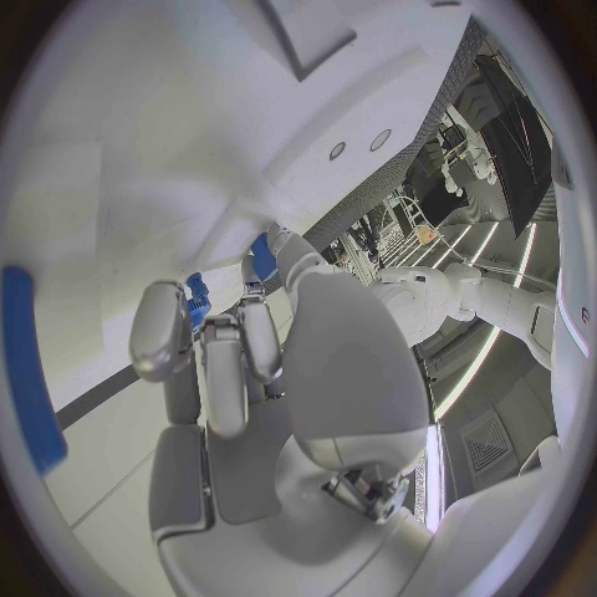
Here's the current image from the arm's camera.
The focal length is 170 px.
[request] I need the actual distance from the spot at (166, 234) to the spot at (189, 282), not the on-screen one. Report lengths in meters. Round it.
[reply] 0.06 meters
[request] What's the length of the vector from the spot at (231, 147) to the spot at (184, 223), in meters? Round it.
[reply] 0.04 meters
[request] What distance separates the spot at (243, 195) from the camera, in meters? Round it.
[reply] 0.08 meters
[request] Can you tell how far the spot at (231, 147) is from the camera, in meters? Round it.
[reply] 0.05 meters
[request] Check if the spot at (184, 223) is closer to camera than the spot at (423, 234). (yes/no)
[reply] yes
